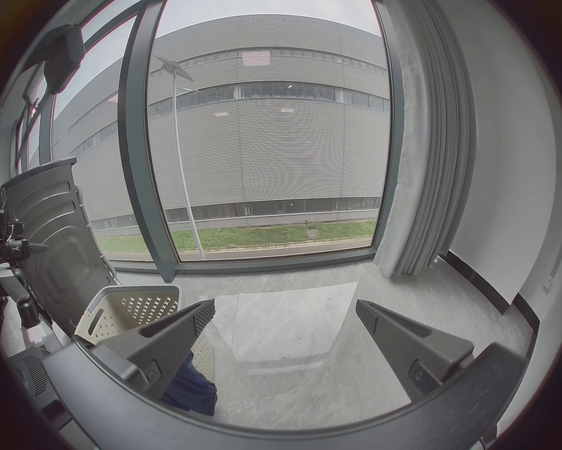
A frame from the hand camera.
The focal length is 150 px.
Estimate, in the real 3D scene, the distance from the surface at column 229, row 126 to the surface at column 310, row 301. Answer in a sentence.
The real-world distance between the surface at column 229, row 126 and the surface at column 310, row 301 is approximately 97.1 cm.
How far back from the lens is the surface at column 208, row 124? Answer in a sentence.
From the viewpoint of this photo, the surface at column 208, row 124 is 63.3 cm away.
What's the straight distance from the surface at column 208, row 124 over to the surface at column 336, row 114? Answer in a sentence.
A string stretched from the surface at column 208, row 124 to the surface at column 336, row 114 would measure 66.2 cm.
